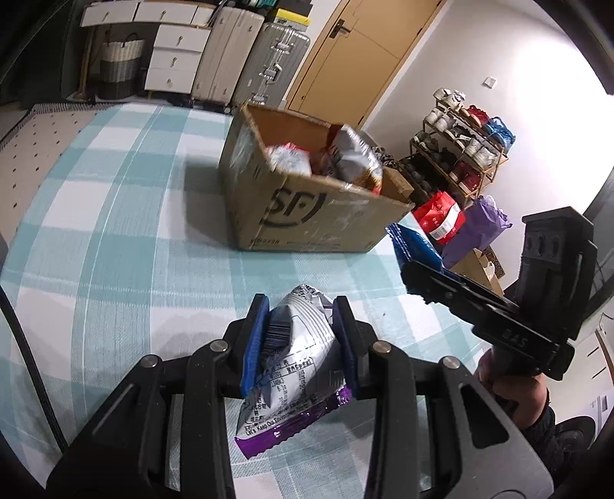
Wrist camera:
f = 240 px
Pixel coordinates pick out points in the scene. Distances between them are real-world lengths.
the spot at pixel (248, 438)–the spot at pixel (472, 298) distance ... 160 mm
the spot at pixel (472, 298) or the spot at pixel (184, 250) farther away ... the spot at pixel (184, 250)
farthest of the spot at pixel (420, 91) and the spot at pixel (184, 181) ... the spot at pixel (420, 91)
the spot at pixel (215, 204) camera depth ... 241 mm
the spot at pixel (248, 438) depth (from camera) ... 65 mm
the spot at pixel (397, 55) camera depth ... 1709 mm
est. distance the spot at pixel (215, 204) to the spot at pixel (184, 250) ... 70 mm
